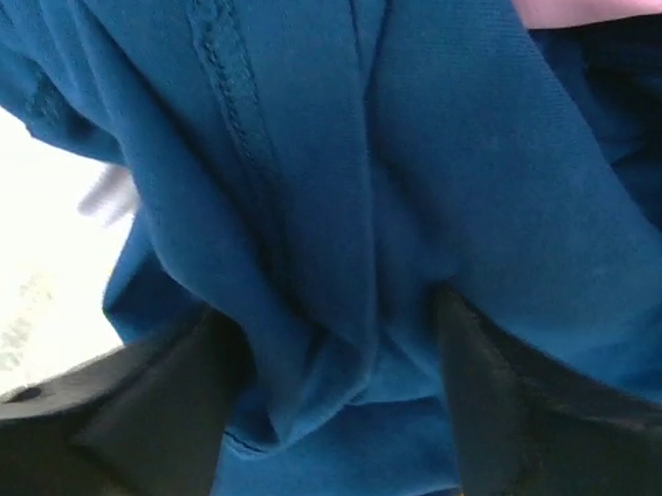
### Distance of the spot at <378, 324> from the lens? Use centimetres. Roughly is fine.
13 cm, roughly.

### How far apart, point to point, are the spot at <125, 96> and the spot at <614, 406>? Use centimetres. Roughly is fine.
I get 8 cm.

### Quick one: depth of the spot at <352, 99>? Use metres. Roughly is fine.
0.09 m.

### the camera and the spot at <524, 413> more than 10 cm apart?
no

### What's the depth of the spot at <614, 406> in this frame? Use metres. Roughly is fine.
About 0.07 m from the camera.

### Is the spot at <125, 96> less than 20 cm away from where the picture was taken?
yes

